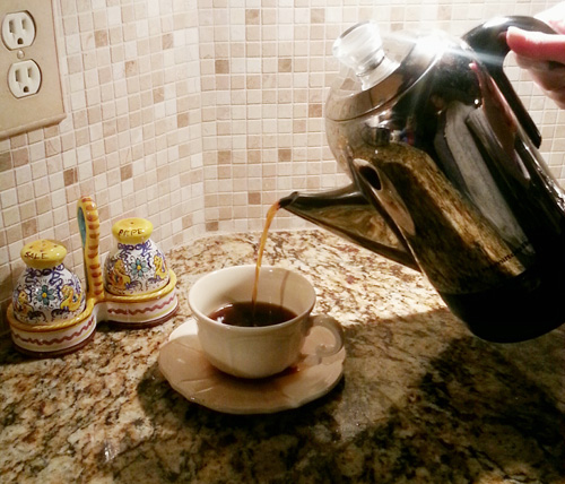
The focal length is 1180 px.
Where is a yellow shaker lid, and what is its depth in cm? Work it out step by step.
Pixel: (43, 253)
Edges: (20, 255), (66, 252)
Size in the image = sqrt((66 - 20)**2 + (255 - 252)**2) = 46 px
True size ~ 3.9 cm
Distance = focal length * true size / size in the image = 1180 * 3.9 / 46 = 100.0 cm
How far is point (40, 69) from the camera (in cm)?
103.6
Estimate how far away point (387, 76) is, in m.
0.920
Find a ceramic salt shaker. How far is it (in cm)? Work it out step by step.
Pixel: (46, 286)
Edges: (43, 239), (50, 323)
Size in the image = sqrt((50 - 43)**2 + (323 - 239)**2) = 84 px
True size ~ 7.4 cm
Distance = focal length * true size / size in the image = 1180 * 7.4 / 84 = 104.0 cm
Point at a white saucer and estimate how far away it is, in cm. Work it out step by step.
Pixel: (242, 390)
Edges: (161, 370), (337, 381)
Size in the image = sqrt((337 - 161)**2 + (381 - 370)**2) = 176 px
True size ~ 15.0 cm
Distance = focal length * true size / size in the image = 1180 * 15.0 / 176 = 100.6 cm
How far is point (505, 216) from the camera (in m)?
0.949
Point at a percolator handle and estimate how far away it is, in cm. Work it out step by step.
Pixel: (496, 55)
Edges: (495, 18), (536, 146)
Size in the image = sqrt((536 - 495)**2 + (146 - 18)**2) = 134 px
True size ~ 10.9 cm
Distance = focal length * true size / size in the image = 1180 * 10.9 / 134 = 96.0 cm
